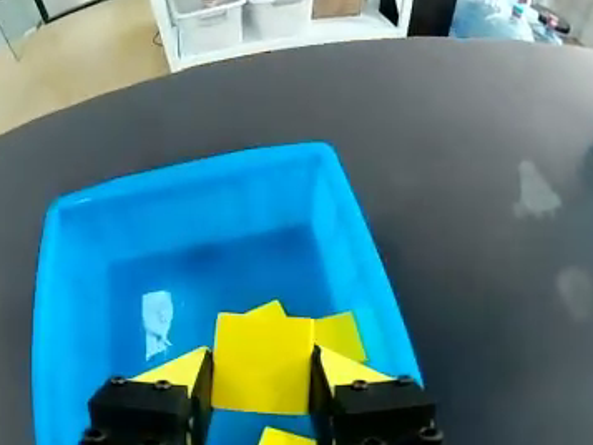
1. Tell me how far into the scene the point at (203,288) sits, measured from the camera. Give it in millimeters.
216 millimeters.
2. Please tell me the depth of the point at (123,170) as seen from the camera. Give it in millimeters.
273 millimeters.
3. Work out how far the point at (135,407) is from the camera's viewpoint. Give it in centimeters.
6.7 centimeters.
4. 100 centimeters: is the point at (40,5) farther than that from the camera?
Yes.
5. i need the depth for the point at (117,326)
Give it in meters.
0.199 meters.
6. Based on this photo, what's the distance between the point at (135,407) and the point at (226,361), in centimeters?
4.2 centimeters.
